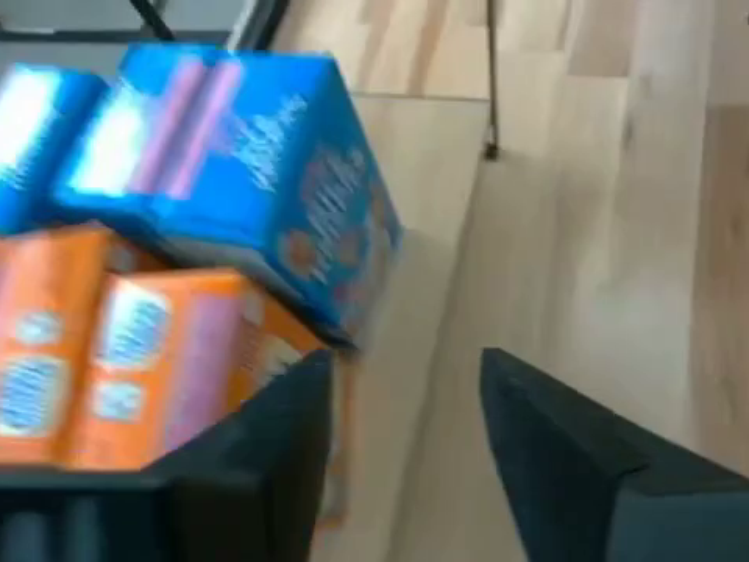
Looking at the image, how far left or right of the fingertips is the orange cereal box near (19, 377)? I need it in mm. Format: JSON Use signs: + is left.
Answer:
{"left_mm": 110}
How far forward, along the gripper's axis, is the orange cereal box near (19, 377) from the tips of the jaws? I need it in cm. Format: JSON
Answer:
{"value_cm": 2.9}
